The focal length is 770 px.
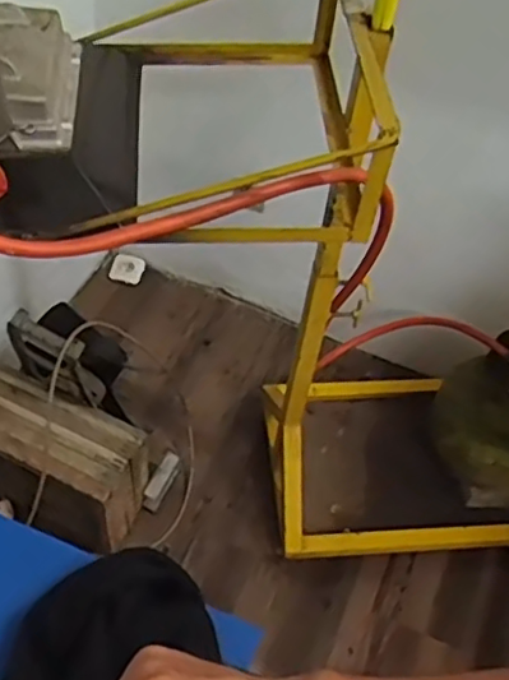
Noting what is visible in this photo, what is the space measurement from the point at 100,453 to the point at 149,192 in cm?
67.3

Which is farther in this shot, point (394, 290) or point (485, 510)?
point (394, 290)

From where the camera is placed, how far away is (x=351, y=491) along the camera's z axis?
5.351 feet

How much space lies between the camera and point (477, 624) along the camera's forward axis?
5.240 feet

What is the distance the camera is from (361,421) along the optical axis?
1741 millimetres

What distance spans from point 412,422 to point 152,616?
3.872ft

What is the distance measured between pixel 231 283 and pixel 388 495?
2.344 feet

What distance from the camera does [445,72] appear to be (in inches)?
55.06

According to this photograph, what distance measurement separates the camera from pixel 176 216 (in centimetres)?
78.3

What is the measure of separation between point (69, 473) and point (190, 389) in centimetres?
49.4

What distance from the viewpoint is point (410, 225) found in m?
1.846

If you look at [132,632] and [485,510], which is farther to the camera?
[485,510]

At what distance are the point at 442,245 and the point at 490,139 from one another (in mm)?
416

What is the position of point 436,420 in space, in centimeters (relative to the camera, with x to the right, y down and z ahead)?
(35.9, 15.9, 153.2)

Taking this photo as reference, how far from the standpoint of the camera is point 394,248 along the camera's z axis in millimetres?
1921

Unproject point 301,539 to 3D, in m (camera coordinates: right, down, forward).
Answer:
(0.093, 0.394, 1.516)

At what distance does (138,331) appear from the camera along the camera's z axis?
1.982 metres

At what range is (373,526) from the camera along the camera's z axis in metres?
1.596

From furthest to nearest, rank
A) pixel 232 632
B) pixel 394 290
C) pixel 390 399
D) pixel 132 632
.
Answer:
pixel 394 290 > pixel 390 399 > pixel 232 632 > pixel 132 632

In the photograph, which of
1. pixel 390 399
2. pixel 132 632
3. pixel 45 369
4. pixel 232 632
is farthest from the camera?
pixel 390 399

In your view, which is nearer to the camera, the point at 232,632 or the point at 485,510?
the point at 232,632

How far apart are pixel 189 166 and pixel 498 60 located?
0.688 m

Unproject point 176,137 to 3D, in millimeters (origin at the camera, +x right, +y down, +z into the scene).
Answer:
(-168, -436, 1648)
